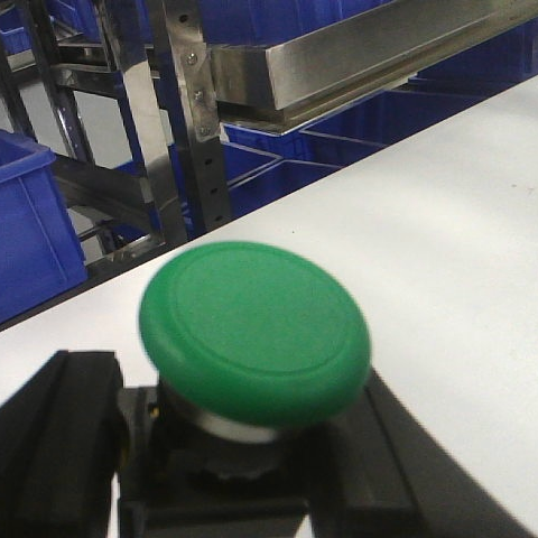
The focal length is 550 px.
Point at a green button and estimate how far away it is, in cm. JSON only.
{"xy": [254, 330], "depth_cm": 8.7}
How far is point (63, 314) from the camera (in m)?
0.574
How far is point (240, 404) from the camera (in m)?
0.079
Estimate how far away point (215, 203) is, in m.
0.816
